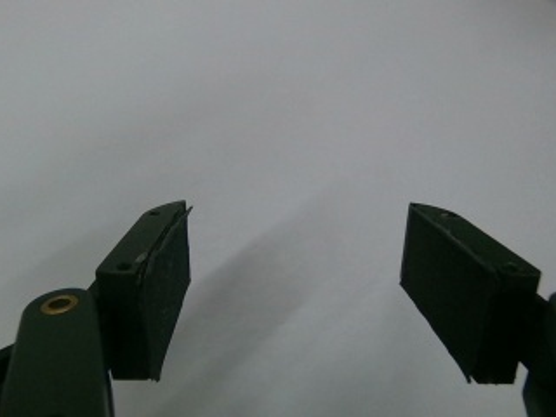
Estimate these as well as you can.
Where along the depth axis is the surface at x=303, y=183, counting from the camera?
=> 0.158 metres
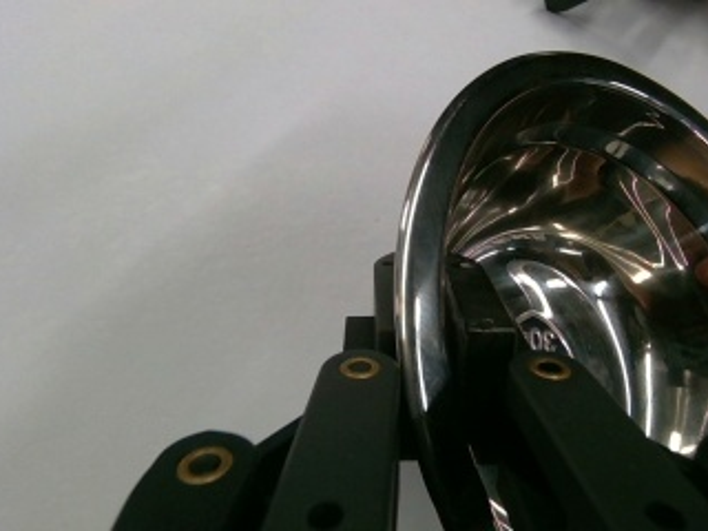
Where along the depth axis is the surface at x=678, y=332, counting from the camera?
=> 0.162 metres
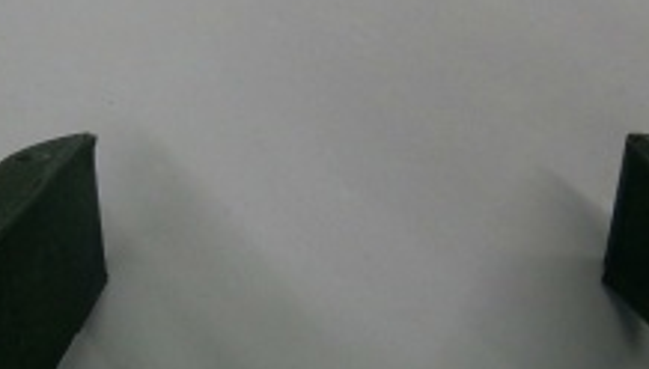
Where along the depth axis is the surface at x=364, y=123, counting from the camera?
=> 0.113 metres
